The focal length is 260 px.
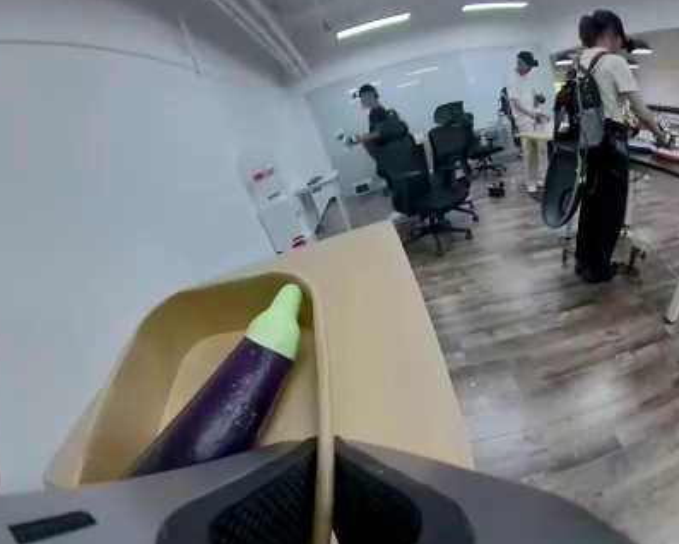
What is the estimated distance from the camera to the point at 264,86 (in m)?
3.181

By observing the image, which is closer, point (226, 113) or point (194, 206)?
point (194, 206)

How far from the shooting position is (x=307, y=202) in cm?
349.2

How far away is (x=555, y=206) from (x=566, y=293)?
1.678 feet

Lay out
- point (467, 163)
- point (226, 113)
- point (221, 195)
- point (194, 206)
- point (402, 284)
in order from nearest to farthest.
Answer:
point (402, 284) → point (194, 206) → point (221, 195) → point (226, 113) → point (467, 163)

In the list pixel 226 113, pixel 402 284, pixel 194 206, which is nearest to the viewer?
pixel 402 284

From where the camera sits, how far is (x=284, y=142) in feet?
11.073

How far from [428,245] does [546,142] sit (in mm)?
1941

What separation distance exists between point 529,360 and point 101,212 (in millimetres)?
1910

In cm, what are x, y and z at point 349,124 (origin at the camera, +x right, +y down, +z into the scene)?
(19.6, -267.9, 443.2)

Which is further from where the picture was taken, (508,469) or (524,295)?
(524,295)

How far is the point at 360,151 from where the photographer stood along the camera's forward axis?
462.1 cm

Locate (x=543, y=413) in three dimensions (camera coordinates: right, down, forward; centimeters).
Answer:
(80.3, 51.9, 76.2)

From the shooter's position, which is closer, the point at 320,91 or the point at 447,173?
the point at 447,173

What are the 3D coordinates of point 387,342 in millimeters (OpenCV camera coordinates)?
(82, 119, 420)

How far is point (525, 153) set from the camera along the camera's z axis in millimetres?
2652

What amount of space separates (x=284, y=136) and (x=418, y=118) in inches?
95.52

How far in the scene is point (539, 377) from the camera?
89.8cm

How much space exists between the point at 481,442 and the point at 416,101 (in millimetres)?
5030

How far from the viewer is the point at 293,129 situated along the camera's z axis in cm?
402.3

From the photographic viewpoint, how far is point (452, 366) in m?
1.115

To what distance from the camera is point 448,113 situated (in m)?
2.003

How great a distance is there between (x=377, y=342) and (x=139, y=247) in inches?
41.88
